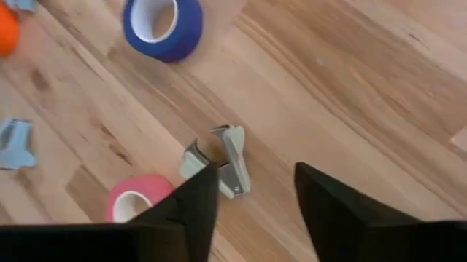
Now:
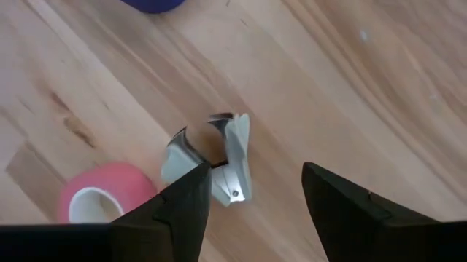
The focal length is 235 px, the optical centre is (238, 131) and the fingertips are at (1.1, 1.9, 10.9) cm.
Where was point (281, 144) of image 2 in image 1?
[269, 146]
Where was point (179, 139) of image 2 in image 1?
[192, 147]
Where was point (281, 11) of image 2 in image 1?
[259, 52]
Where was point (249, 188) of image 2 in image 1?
[247, 183]
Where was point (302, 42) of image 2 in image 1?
[276, 71]
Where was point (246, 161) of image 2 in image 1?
[243, 161]
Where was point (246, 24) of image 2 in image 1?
[236, 63]
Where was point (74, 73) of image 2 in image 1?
[117, 110]
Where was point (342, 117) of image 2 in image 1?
[312, 122]
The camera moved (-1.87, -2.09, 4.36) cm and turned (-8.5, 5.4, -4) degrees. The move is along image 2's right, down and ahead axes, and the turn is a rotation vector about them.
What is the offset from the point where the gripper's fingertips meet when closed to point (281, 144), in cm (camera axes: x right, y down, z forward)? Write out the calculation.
Same point in image 1: (269, 146)
Lens distortion: small
Without the rotation = (269, 146) rotated by (8.5, -5.4, 4) degrees = (247, 112)
Shift in x = 247 - 281 = -34 px
Pixels from centre = 247 - 238 = 9 px
Depth = (focal length * move right - pixels from centre * move ahead) / shift = (235 * (-1.87) - 9 * 4.36) / (-34) = (-439.45 - 39.24) / (-34) = -478.69 / (-34) = 14.1 cm
Right of the camera = (x - centre x) * depth / focal length = (281 - 238) * 14.1 / 235 = 2.6 cm
Down from the camera = (y - centre y) * depth / focal length = (144 - 131) * 14.1 / 235 = 0.8 cm
Offset = (right, down, depth) - fingertips = (2.6, 0.8, 14.1) - (1.1, 1.9, 10.9) = (1.5, -1.1, 3.2) cm
Is that point where the fingertips would close? no
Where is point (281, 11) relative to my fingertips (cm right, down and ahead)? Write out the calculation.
Same point in image 1: (259, 52)
Lens distortion: small
Without the rotation = (259, 52) rotated by (8.5, -5.4, 4) degrees = (244, 12)
Shift in x = 244 - 281 = -37 px
Pixels from centre = 244 - 238 = 6 px
Depth = (focal length * move right - pixels from centre * move ahead) / shift = (235 * (-1.87) - 6 * 4.36) / (-37) = (-439.45 - 26.16) / (-37) = -465.61 / (-37) = 12.6 cm
Right of the camera = (x - centre x) * depth / focal length = (281 - 238) * 12.6 / 235 = 2.3 cm
Down from the camera = (y - centre y) * depth / focal length = (11 - 131) * 12.6 / 235 = -6.4 cm
Offset = (right, down, depth) - fingertips = (2.3, -6.4, 12.6) - (1.1, 1.9, 10.9) = (1.2, -8.3, 1.7) cm
Is that point where the fingertips would close? no
